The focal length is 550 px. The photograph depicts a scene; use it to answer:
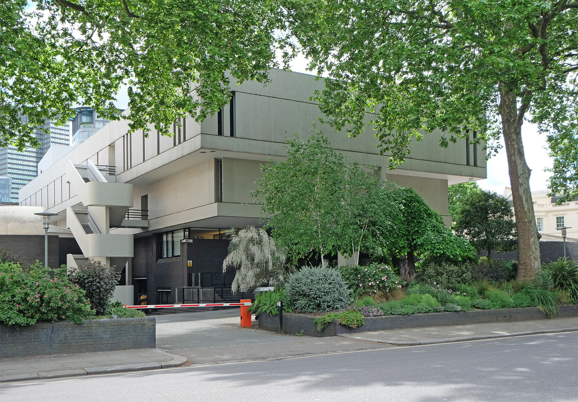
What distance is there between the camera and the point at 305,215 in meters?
20.1

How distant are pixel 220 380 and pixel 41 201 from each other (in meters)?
50.7

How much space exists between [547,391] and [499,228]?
22.6 metres

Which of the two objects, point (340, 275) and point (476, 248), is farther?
point (476, 248)

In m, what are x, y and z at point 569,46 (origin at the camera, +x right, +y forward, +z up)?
(10.81, 21.16, 5.96)

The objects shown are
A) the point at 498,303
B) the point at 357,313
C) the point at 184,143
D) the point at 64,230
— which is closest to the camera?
the point at 357,313

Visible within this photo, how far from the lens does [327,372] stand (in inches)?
351

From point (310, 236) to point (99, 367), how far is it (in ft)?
33.7

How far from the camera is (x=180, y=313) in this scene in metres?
29.1

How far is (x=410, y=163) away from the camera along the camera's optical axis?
112 ft

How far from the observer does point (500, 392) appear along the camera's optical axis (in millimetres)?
6836

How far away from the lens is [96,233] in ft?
103

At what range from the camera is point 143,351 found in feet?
41.6

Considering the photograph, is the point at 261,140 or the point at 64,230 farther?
the point at 64,230

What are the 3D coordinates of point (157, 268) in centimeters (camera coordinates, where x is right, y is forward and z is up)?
(-856, 3566, -440)

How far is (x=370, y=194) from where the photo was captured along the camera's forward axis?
68.5 feet

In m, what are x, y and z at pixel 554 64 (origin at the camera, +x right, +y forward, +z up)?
(11.36, 23.48, 5.85)

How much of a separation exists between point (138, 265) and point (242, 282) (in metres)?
17.9

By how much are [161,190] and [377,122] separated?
15236 millimetres

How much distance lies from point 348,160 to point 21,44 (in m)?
19.3

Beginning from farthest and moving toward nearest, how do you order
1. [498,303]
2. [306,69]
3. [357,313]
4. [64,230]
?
[64,230] → [306,69] → [498,303] → [357,313]

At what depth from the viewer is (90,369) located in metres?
10.6

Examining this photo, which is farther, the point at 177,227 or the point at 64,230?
the point at 64,230
